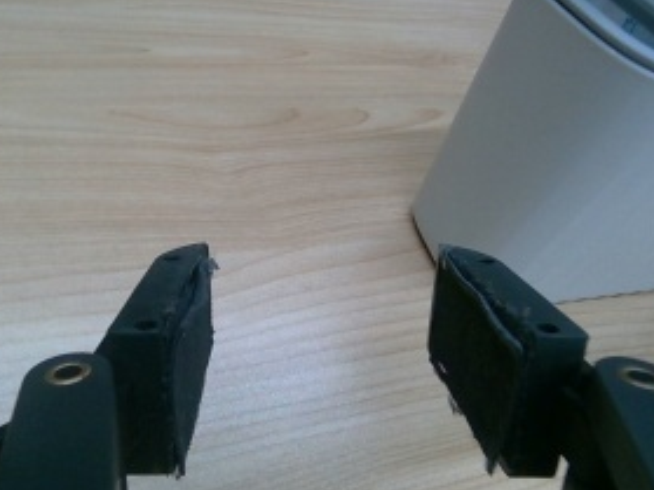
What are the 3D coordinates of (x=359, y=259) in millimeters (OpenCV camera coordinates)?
(14, 6, 224)

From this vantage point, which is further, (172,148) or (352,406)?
(172,148)

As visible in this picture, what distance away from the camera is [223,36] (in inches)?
12.32

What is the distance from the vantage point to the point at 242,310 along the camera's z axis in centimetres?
19.1

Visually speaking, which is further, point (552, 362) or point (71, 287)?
point (71, 287)

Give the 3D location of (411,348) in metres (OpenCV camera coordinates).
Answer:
(0.032, 0.040, 0.201)

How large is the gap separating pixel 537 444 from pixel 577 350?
0.015m

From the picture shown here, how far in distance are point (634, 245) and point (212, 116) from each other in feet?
0.649

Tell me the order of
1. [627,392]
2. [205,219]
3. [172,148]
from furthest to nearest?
[172,148], [205,219], [627,392]

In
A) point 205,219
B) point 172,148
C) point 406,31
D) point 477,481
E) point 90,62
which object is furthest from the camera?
point 406,31

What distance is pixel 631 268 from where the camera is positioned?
23.1 centimetres

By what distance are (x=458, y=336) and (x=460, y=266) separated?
13 millimetres

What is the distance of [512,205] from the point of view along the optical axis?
190 mm

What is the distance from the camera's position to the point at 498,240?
7.90 inches

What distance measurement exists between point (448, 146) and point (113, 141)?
150mm

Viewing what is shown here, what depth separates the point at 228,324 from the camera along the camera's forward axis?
18.5 centimetres

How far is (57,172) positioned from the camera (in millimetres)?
210

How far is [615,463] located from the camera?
60 mm

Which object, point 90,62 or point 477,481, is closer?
point 477,481

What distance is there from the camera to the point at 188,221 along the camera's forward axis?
21.2cm

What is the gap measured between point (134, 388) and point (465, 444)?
143mm

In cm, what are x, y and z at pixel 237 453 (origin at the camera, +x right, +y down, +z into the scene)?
(-2.8, 6.6, 15.7)

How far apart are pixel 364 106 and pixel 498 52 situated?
0.123m
